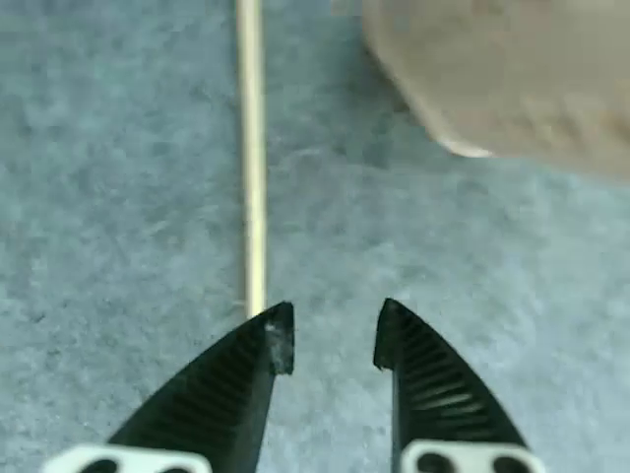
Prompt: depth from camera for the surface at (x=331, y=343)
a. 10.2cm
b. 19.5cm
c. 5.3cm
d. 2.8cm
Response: b.

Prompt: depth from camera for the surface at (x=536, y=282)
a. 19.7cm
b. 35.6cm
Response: a.

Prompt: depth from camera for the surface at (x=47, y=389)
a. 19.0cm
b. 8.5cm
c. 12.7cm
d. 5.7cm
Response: a.

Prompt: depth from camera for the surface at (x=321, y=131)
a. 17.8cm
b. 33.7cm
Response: a.

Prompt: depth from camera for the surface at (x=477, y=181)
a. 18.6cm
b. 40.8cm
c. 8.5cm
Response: a.

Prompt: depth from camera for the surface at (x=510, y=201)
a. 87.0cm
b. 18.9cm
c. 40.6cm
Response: b.

